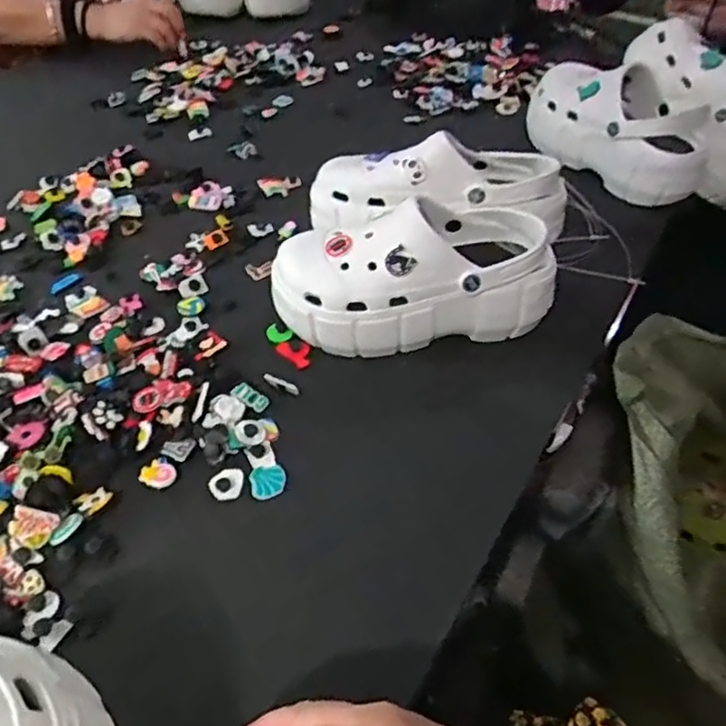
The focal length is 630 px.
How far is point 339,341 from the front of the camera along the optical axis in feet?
1.805

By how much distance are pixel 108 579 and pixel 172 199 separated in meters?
0.461

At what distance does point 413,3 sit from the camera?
4.487 ft

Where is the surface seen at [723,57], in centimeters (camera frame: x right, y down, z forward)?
(46.6, -39.5, 81.3)

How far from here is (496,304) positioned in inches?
21.64

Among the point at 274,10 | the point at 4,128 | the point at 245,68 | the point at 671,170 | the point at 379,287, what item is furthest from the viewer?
the point at 274,10

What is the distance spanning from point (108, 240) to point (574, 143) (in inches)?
22.66

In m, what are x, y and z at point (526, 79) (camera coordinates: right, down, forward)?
(0.256, -0.444, 0.980)

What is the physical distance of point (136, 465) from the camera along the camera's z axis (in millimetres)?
476

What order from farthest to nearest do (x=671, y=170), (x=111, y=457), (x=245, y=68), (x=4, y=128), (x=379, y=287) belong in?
(x=245, y=68) > (x=4, y=128) > (x=671, y=170) > (x=379, y=287) > (x=111, y=457)

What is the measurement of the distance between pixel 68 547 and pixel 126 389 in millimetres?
134

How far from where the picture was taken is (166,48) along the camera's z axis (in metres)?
0.985

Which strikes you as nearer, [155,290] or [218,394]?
[218,394]

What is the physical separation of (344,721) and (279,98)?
2.808 feet

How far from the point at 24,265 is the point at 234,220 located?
222mm

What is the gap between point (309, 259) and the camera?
0.540 metres

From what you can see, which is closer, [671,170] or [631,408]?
[631,408]

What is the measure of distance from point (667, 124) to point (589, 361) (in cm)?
35.1

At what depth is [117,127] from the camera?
0.859 meters

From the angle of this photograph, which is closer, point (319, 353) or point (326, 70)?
point (319, 353)

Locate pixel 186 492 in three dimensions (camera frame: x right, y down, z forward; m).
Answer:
(-0.134, 0.098, 0.474)

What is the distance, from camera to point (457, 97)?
0.954 m

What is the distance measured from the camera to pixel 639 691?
28.66 inches
